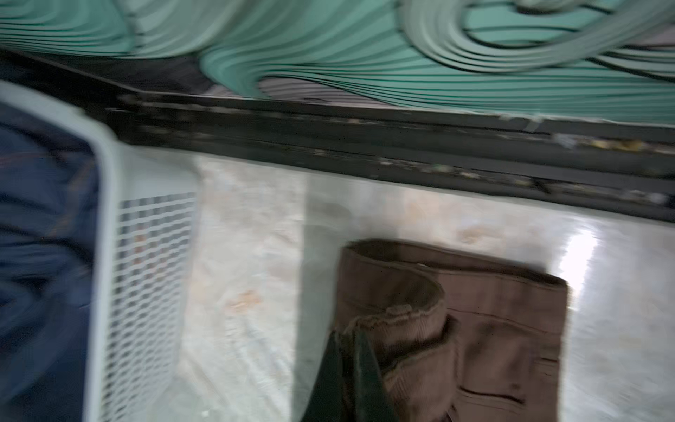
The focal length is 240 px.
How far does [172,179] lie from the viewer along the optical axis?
9.22 inches

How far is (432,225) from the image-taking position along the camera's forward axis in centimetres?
19.8

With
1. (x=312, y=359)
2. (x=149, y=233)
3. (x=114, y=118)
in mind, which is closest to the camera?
(x=149, y=233)

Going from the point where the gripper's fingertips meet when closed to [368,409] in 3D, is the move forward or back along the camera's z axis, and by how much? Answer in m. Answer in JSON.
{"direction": "back", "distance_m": 0.035}

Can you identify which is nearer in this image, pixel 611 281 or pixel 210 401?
pixel 611 281

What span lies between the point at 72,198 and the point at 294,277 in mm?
266

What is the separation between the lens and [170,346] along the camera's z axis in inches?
11.70

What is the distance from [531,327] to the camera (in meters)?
0.153

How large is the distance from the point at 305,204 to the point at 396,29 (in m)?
0.155

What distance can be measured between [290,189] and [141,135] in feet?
0.892

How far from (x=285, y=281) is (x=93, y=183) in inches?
9.47

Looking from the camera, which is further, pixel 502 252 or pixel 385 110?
pixel 385 110

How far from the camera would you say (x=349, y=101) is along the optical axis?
0.257 metres

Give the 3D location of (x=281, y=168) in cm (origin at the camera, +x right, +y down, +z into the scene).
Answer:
(-6.6, -3.8, 24.5)

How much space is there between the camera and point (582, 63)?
0.134 metres

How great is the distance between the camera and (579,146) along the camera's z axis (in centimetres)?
20.1

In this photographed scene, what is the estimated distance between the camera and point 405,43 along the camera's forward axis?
0.144 m

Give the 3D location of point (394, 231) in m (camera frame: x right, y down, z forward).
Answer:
(0.043, 0.019, 0.210)

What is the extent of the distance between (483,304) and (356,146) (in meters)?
0.164

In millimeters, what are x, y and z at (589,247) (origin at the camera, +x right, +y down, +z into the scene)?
(169, 26, 165)

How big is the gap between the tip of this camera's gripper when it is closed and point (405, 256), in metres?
0.115

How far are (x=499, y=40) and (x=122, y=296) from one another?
33.3cm

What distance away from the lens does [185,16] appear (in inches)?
6.06

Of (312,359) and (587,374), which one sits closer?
(587,374)

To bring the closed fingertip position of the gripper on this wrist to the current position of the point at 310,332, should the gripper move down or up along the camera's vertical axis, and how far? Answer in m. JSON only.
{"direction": "down", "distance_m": 0.072}

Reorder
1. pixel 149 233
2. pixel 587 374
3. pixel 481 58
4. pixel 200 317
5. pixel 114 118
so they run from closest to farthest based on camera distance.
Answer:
pixel 481 58, pixel 587 374, pixel 149 233, pixel 200 317, pixel 114 118

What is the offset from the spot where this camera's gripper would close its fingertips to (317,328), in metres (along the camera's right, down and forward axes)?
(-0.029, 0.066, 0.150)
